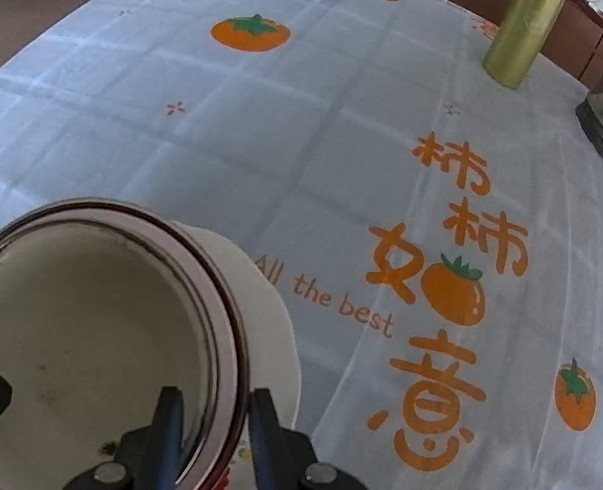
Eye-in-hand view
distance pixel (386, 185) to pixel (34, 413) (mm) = 286
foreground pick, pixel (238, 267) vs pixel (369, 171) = pixel (238, 267)
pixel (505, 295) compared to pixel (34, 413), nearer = pixel (34, 413)
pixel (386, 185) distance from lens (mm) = 310
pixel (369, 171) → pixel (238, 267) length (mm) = 157
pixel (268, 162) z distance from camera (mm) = 305
